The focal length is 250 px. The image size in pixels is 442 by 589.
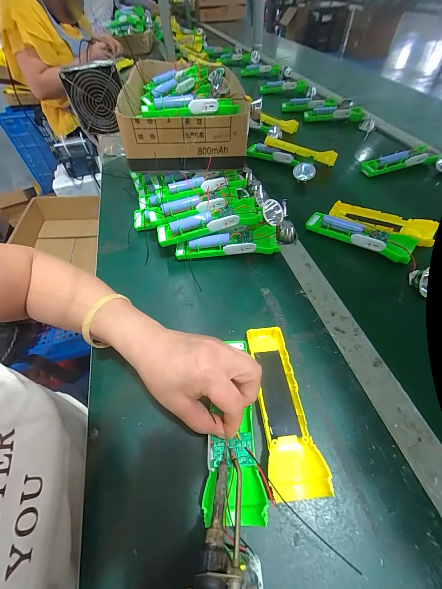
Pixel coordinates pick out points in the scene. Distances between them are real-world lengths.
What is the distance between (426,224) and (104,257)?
0.546 meters

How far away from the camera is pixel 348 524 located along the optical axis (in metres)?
0.208

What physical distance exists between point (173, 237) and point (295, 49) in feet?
7.172

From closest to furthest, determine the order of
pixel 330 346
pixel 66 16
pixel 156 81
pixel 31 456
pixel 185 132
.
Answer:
pixel 31 456 < pixel 330 346 < pixel 185 132 < pixel 156 81 < pixel 66 16

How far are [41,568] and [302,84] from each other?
1.281 metres

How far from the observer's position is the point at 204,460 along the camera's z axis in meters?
0.242

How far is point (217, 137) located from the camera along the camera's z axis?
0.409 meters

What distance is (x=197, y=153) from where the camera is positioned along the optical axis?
1.398 feet

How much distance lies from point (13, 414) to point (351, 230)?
45.9cm

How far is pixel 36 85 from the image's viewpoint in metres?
1.136

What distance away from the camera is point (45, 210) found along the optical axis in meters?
0.787

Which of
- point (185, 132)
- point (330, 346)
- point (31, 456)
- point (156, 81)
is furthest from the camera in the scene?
point (156, 81)

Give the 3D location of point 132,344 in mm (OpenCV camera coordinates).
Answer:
(-81, 46, 226)

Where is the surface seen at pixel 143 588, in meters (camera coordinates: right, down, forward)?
(-0.061, 0.231, 0.193)

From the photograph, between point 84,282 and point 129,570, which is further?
point 84,282

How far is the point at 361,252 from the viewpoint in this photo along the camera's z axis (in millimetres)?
431

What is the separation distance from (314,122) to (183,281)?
0.748m

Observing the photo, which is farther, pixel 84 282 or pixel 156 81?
pixel 156 81

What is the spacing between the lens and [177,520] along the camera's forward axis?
8.49 inches

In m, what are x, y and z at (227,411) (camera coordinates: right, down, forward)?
(0.005, 0.095, 0.200)

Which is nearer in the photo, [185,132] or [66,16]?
[185,132]

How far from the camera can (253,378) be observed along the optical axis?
0.213 meters

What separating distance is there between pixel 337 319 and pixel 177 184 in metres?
0.346
